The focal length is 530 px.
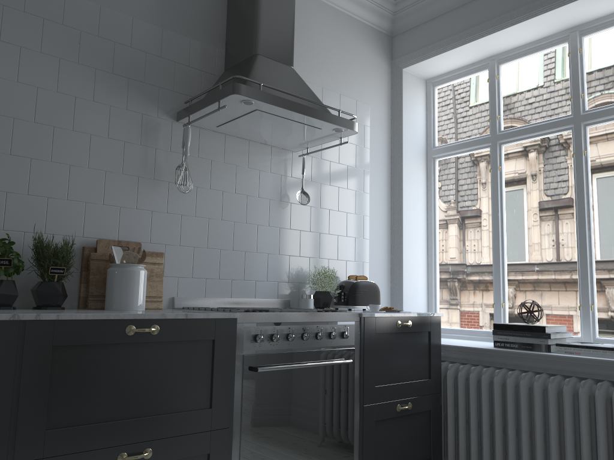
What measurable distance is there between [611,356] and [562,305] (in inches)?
26.1

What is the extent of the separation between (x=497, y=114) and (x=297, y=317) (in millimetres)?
2250

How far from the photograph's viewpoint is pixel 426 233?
4.11 metres

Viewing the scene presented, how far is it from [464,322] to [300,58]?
7.16ft

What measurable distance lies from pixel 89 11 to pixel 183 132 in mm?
723

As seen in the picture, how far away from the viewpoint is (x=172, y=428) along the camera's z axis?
2068 mm

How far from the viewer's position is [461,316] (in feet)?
12.7

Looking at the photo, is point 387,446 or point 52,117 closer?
point 52,117

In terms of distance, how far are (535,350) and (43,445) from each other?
97.9 inches

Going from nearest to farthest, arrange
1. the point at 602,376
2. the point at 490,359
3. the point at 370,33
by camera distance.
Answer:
the point at 602,376 < the point at 490,359 < the point at 370,33

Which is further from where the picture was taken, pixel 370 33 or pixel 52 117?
pixel 370 33

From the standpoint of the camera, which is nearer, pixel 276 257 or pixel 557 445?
pixel 557 445

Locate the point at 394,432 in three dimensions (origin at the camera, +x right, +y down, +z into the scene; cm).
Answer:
(48, 111, 292)

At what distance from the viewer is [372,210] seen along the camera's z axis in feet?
12.6

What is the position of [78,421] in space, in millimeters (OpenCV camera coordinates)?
(-796, 669, 1851)

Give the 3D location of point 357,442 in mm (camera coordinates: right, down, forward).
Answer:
(256, 1088, 2722)

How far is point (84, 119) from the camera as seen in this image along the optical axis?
101 inches

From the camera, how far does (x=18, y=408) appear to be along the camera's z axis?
173cm

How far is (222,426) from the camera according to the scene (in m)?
2.21

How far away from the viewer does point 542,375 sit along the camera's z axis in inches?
112

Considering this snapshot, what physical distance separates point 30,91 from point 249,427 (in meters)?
1.79

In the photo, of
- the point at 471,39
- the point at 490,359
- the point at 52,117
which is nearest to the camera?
the point at 52,117

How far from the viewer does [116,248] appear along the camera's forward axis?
2483 mm
